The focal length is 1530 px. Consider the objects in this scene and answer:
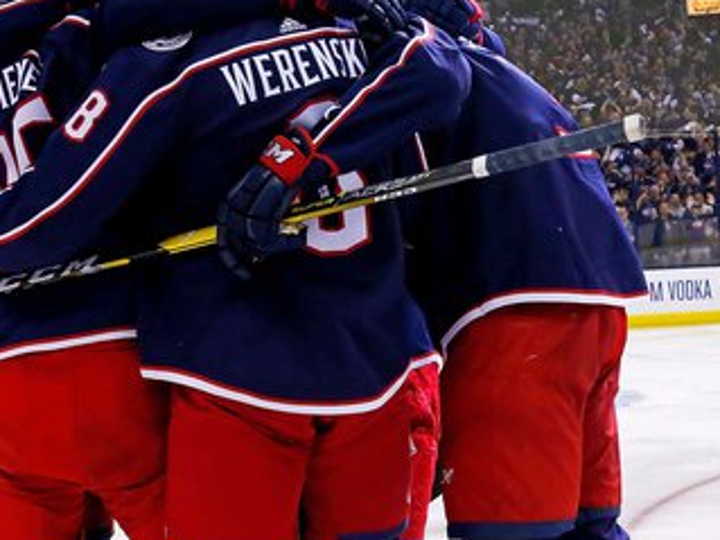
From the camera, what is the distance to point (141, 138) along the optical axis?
1.69 m

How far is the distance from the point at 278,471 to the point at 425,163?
0.47 m

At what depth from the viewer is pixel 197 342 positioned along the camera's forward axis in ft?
5.68

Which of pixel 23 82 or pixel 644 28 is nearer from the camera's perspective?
pixel 23 82

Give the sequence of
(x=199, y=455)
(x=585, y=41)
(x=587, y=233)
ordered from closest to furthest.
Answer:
(x=199, y=455)
(x=587, y=233)
(x=585, y=41)

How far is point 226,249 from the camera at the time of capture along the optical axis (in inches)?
66.8

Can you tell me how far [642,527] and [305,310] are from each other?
2.74 metres

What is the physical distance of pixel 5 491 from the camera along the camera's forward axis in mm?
1854

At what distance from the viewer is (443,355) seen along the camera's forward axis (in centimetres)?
203

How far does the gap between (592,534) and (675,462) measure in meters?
3.48

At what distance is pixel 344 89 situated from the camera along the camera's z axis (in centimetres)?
184

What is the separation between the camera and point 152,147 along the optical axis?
5.58ft

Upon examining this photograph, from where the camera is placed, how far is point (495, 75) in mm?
2035

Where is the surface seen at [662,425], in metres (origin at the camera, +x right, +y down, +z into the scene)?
(1.27, 0.65, 6.53)

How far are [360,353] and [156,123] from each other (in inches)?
13.8

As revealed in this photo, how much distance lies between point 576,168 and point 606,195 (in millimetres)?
57

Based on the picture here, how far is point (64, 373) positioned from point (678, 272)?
11.7 meters

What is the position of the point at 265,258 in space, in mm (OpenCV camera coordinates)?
(-108, -13, 1747)

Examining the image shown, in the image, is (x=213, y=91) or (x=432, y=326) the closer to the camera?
(x=213, y=91)

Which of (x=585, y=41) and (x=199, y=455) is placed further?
(x=585, y=41)

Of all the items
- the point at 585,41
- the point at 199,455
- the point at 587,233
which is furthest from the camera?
the point at 585,41

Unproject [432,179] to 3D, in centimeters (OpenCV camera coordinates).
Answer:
(8, -11, 179)

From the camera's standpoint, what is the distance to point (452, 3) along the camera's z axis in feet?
6.58
